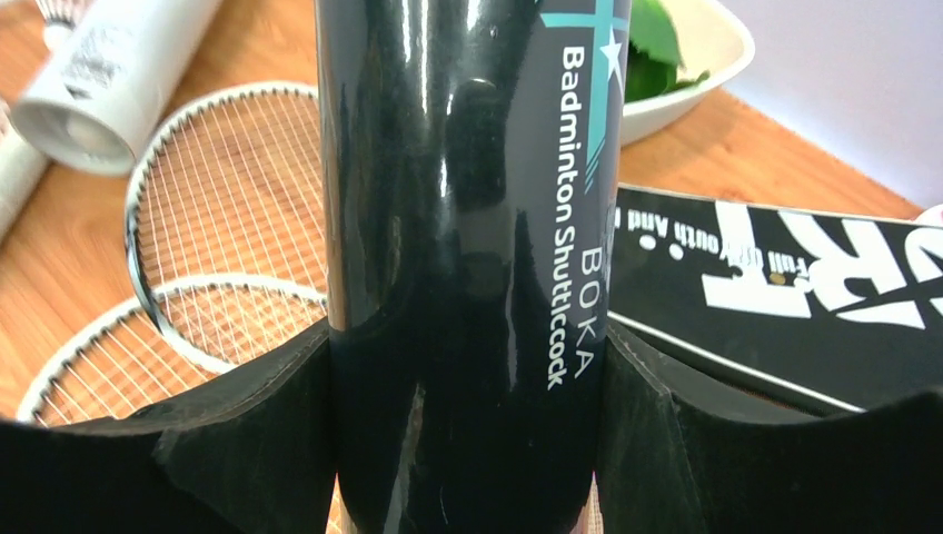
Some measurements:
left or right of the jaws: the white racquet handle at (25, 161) Left
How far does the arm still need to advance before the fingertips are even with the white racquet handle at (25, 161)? About 0.160 metres
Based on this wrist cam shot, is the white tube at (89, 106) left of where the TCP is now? Yes
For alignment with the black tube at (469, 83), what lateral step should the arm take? Right 0.006 metres
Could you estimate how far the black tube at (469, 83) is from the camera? About 0.077 metres
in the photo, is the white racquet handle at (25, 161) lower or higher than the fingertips Higher
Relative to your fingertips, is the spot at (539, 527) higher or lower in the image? Lower
